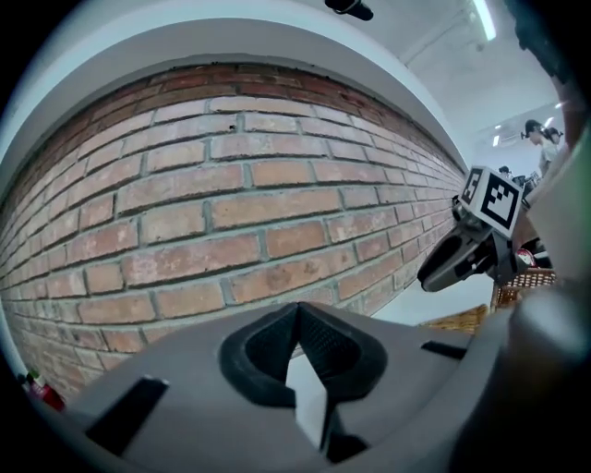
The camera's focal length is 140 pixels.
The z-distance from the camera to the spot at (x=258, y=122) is 22.3 cm.
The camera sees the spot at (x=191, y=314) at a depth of 16.4 cm.
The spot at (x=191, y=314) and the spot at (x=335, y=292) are 24.7 cm apart.
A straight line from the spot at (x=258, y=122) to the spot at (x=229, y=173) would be 12.7 cm long.
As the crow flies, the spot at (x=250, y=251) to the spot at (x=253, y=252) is 0.4 cm.
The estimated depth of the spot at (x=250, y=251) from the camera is 20.4 cm.
